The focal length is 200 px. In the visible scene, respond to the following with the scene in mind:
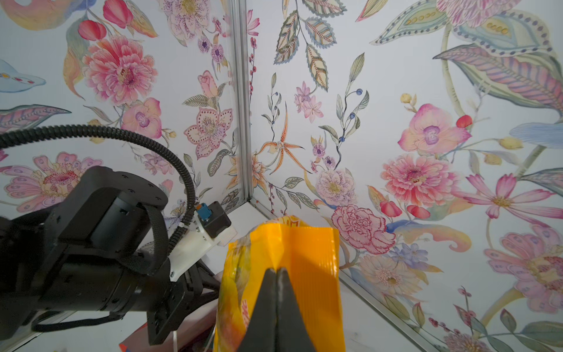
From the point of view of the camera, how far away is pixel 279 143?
626 millimetres

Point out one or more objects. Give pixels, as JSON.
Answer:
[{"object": "orange snack packet", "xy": [308, 243]}]

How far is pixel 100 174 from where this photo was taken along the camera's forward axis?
176 mm

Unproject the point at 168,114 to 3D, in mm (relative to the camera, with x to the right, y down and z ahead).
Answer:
(-281, -133, 520)

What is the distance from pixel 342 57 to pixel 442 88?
0.18 metres

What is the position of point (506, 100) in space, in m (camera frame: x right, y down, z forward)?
(0.322, -0.088, 0.272)

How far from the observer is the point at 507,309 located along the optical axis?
357mm

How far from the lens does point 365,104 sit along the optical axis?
40.6 cm

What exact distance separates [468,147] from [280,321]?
0.41m

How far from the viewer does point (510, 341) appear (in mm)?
372

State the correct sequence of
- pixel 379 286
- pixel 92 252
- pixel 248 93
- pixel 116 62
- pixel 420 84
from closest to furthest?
pixel 92 252 < pixel 420 84 < pixel 116 62 < pixel 379 286 < pixel 248 93

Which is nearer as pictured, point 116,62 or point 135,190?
point 135,190

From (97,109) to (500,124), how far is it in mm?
716

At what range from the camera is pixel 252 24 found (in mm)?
535

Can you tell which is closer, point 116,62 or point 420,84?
point 420,84

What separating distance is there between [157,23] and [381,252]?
2.386 feet

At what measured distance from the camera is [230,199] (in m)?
0.80

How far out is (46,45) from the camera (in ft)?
1.10
